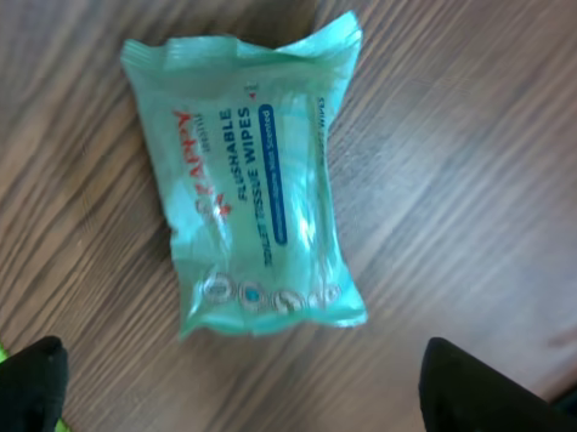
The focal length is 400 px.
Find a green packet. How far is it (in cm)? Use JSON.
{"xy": [241, 98], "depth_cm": 12.6}
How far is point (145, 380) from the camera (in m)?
0.23
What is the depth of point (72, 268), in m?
0.19
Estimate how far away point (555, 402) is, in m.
0.28
